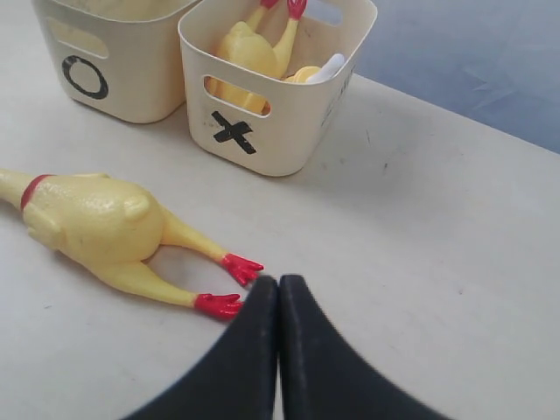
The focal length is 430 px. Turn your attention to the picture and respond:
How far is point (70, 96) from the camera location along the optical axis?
559 mm

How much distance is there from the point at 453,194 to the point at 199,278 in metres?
0.336

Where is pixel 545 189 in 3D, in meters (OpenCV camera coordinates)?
(0.356, -0.003, 0.581)

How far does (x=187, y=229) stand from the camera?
428mm

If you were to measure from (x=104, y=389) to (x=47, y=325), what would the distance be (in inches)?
3.03

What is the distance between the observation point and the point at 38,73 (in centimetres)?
59.1

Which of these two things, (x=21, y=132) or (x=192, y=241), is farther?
(x=21, y=132)

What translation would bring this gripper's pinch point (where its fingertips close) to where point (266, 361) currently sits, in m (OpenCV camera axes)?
(-0.002, -0.002, -0.044)

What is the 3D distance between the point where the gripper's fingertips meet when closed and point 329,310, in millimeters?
310

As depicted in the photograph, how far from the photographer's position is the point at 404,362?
0.392 metres

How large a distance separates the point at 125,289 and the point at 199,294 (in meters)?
0.065

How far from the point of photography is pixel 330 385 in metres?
0.067

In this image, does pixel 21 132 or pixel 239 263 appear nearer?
pixel 239 263

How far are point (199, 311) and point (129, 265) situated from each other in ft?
0.249

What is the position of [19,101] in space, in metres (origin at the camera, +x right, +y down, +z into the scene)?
(-0.326, -0.113, 0.548)

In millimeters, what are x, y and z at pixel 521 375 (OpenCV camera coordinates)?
(224, 169, 400)

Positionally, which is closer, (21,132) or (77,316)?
(77,316)

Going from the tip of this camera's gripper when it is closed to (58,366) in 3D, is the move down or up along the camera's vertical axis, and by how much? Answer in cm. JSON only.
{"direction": "down", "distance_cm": 10.8}

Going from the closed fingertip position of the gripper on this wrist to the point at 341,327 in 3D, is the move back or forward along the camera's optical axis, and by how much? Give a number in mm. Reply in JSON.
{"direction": "forward", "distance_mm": 285}

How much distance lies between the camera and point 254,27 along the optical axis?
591 millimetres

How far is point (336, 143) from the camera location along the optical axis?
583 mm

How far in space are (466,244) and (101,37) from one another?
0.459 m

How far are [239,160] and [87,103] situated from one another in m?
0.212

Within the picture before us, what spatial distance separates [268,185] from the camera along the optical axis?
20.20 inches

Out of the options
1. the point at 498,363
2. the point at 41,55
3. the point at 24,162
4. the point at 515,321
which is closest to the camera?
the point at 498,363

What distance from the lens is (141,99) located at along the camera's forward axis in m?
0.521

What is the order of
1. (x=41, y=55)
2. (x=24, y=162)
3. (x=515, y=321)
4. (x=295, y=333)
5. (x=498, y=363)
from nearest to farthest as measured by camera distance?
1. (x=295, y=333)
2. (x=498, y=363)
3. (x=515, y=321)
4. (x=24, y=162)
5. (x=41, y=55)
